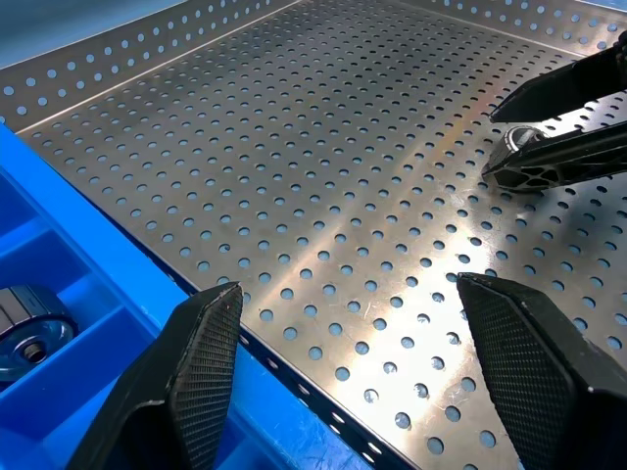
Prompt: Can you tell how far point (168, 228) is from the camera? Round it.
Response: approximately 22 centimetres

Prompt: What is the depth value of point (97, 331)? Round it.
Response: approximately 13 centimetres

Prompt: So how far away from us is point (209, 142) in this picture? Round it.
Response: approximately 27 centimetres

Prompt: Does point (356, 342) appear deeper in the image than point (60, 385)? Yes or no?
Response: yes

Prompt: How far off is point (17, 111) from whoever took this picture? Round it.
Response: approximately 27 centimetres

